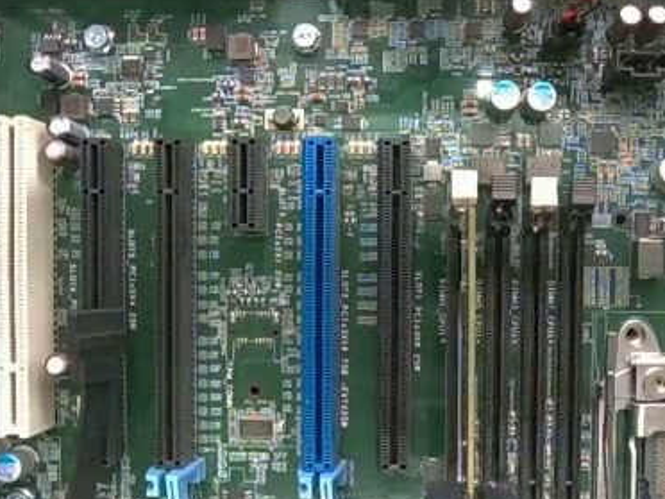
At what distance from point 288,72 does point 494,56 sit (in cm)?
5.8

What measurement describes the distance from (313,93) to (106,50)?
0.060 m

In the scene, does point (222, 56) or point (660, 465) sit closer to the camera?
point (660, 465)

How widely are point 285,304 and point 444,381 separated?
5.0 cm

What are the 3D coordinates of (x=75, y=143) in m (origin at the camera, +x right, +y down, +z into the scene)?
(-0.070, -0.029, 0.206)

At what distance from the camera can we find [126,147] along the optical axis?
20.9 cm

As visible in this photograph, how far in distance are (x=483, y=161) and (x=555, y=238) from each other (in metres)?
0.029

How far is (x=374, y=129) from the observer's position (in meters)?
0.200

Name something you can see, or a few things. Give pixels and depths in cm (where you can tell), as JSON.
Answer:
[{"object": "ram", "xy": [471, 353]}, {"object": "white latches", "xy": [463, 183], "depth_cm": 17.7}]

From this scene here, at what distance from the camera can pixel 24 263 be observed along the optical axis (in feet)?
0.643

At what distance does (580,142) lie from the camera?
192 millimetres

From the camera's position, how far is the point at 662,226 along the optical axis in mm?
187

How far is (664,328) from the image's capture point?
187 millimetres

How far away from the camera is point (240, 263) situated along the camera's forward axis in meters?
0.204

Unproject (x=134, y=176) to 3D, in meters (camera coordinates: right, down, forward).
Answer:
(-0.055, -0.020, 0.208)

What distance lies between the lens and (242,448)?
0.202 meters
